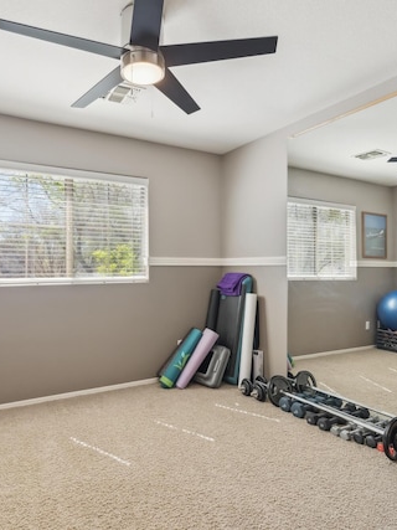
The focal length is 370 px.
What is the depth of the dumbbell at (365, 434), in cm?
260.9
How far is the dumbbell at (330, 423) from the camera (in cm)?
282.8
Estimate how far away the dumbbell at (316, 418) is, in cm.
291.9
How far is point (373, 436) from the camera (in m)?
2.54
